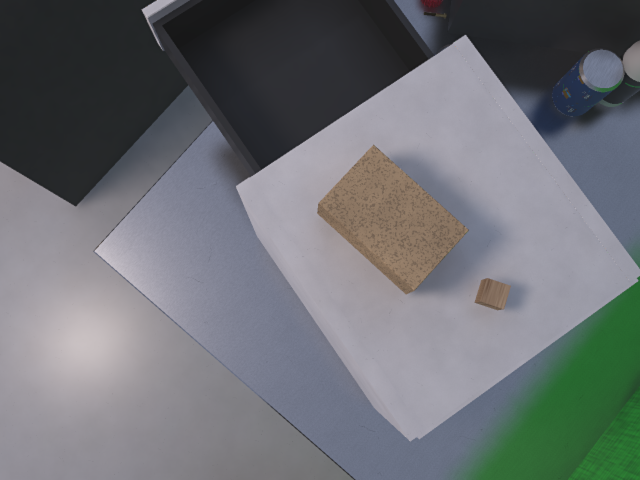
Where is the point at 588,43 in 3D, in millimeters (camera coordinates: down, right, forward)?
(-309, 423, 1131)

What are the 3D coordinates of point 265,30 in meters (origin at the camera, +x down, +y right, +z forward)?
(-0.261, -0.068, 0.895)

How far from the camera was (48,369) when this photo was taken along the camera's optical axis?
5.737ft

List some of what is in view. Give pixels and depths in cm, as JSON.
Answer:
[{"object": "cube", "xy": [492, 294], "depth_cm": 71.9}]

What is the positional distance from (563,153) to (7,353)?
1365mm

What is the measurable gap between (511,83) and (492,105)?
414mm

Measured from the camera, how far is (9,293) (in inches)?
69.76

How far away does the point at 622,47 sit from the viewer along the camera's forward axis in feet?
3.703

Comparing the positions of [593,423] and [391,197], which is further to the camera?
[593,423]

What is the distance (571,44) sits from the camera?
114.3 cm

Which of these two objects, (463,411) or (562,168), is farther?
(463,411)

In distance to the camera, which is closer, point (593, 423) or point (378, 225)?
point (378, 225)

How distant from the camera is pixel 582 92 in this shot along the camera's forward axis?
105.5 centimetres

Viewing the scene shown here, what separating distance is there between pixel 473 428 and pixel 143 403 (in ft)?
3.095

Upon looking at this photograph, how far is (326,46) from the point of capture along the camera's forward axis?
0.894 metres

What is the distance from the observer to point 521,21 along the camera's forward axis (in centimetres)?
109.1

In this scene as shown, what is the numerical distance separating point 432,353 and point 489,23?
60.6 centimetres

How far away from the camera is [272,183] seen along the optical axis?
75.5 centimetres
